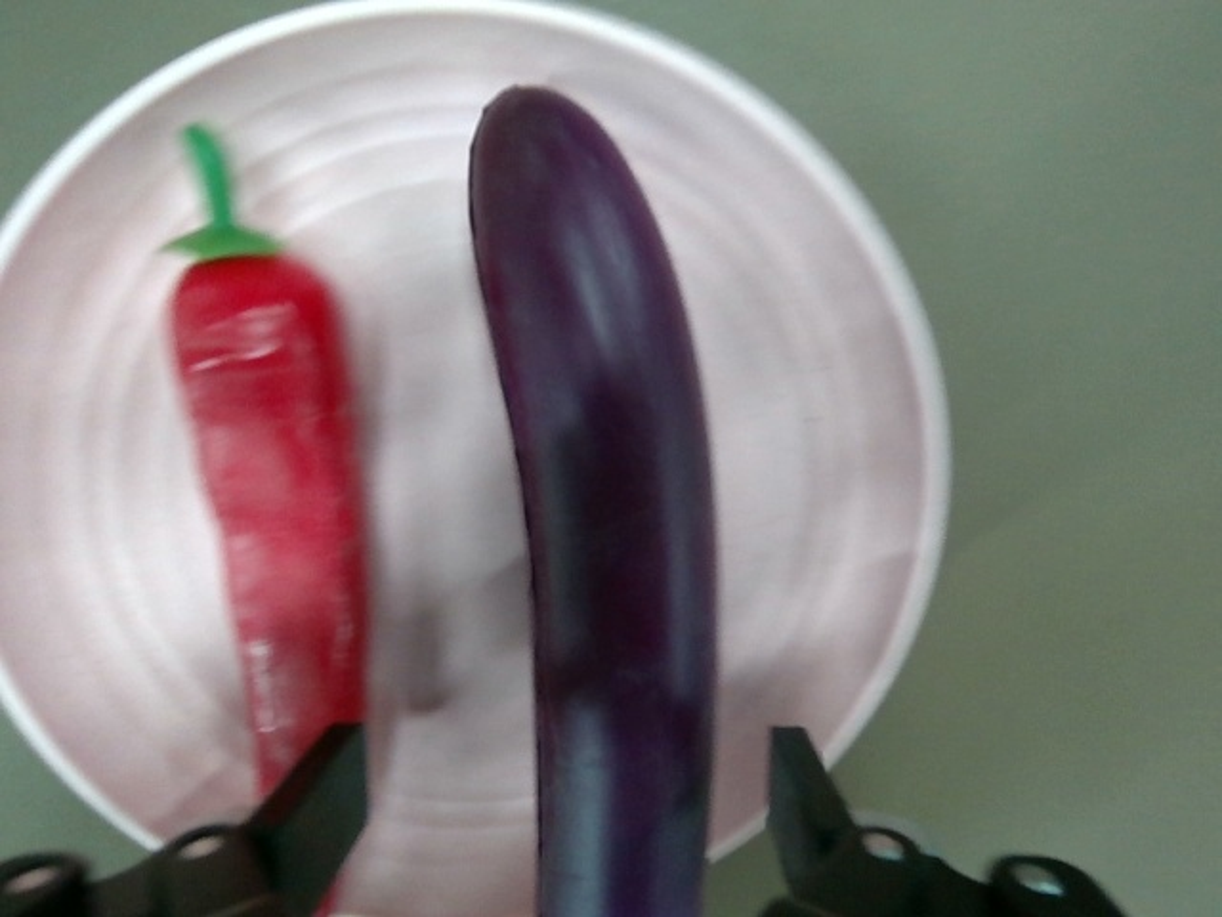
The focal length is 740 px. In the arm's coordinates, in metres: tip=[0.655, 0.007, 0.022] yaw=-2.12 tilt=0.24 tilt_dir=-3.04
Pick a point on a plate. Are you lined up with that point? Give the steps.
Plate: at (871, 365)
Going straight down, the gripper lands at: (570, 746)
Offset right in the image ≈ 0.074 m
Offset up in the image ≈ 0.080 m
Image right, in the arm's axes = (cos(yaw), sin(yaw)) = (cos(-2.12), sin(-2.12)) = (-0.522, -0.853)
Image up, in the arm's axes = (-sin(yaw), cos(yaw)) = (0.853, -0.522)
Move = offset right × image right + offset up × image up = 0.074 × (-0.522, -0.853) + 0.080 × (0.853, -0.522) = (0.030, -0.105) m
Goal = tip + move = (0.655, 0.007) + (0.030, -0.105) = (0.685, -0.098) m
Length of the move = √(0.030² + (-0.105)²) = 0.109 m
Lined up (within 0.02 m)? 0.109 ≥ 0.02, so no
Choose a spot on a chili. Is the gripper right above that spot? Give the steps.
Chili: at (268, 495)
Going straight down, the gripper lands at: (570, 746)
Offset right in the image ≈ -0.057 m
Offset up in the image ≈ 0.061 m
Image right, in the arm's axes = (cos(yaw), sin(yaw)) = (cos(-2.12), sin(-2.12)) = (-0.522, -0.853)
Image up, in the arm's axes = (-sin(yaw), cos(yaw)) = (0.853, -0.522)
Move = offset right × image right + offset up × image up = -0.057 × (-0.522, -0.853) + 0.061 × (0.853, -0.522) = (0.082, 0.017) m
Goal = tip + move = (0.655, 0.007) + (0.082, 0.017) = (0.737, 0.024) m
Length of the move = √(0.082² + 0.017²) = 0.084 m
Lined up (within 0.02 m)? 0.084 ≥ 0.02, so no
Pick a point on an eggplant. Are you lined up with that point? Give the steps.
Eggplant: at (602, 518)
Going straight down, the gripper lands at: (570, 746)
Offset right in the image ≈ 0.006 m
Offset up in the image ≈ 0.062 m
Image right, in the arm's axes = (cos(yaw), sin(yaw)) = (cos(-2.12), sin(-2.12)) = (-0.522, -0.853)
Image up, in the arm's axes = (-sin(yaw), cos(yaw)) = (0.853, -0.522)
Move = offset right × image right + offset up × image up = 0.006 × (-0.522, -0.853) + 0.062 × (0.853, -0.522) = (0.050, -0.037) m
Goal = tip + move = (0.655, 0.007) + (0.050, -0.037) = (0.705, -0.030) m
Length of the move = √(0.050² + (-0.037)²) = 0.062 m
Lined up (within 0.02 m)? 0.062 ≥ 0.02, so no
